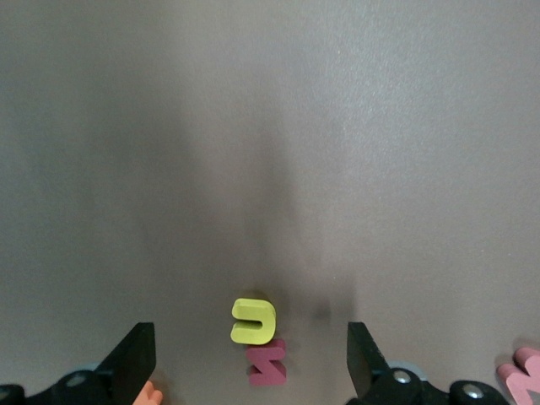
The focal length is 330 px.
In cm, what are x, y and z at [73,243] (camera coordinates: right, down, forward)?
(-11.1, 2.1, 18.0)

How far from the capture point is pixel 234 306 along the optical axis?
17.8 centimetres

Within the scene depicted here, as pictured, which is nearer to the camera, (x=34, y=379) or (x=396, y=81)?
(x=396, y=81)

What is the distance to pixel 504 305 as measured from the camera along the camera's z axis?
178 mm

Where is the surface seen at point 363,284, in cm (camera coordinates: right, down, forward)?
(5.0, 4.3, 17.9)

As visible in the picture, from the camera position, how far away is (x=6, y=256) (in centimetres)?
18.4

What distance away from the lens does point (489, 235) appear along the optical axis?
17.0 centimetres

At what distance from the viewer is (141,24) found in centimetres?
15.6

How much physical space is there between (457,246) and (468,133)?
0.059 m

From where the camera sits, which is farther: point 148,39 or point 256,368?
point 256,368

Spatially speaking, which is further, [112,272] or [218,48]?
[112,272]

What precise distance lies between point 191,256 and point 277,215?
0.173 feet

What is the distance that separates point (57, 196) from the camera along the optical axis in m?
0.175

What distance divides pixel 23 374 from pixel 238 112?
206 millimetres

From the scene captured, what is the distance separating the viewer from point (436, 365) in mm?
187

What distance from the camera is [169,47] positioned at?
0.157 meters

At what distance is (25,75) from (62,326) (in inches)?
5.52

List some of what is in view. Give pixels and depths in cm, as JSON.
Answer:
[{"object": "dark-red letter", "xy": [267, 362], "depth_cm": 18.4}]
